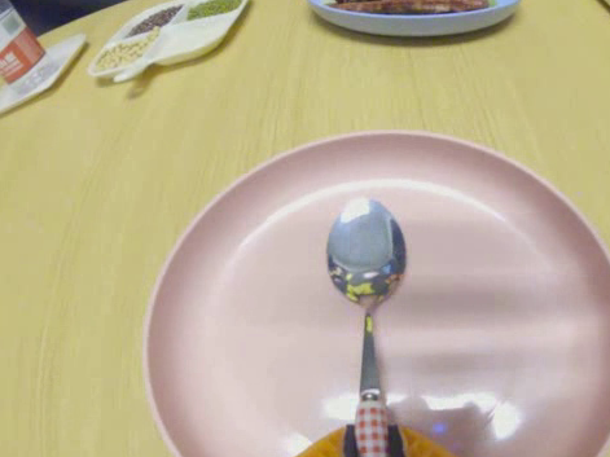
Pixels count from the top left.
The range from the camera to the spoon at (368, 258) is 173 millimetres.
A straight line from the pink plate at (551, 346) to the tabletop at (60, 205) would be 321 millimetres long.
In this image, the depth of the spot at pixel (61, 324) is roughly 211 millimetres.
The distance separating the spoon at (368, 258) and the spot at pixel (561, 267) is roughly 87 millimetres.
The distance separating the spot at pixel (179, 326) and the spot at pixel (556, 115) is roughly 257 millimetres.
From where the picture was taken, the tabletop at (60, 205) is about 272 millimetres away.
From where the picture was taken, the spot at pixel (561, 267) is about 158 millimetres away.
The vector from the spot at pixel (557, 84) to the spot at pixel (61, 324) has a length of 372 millimetres.
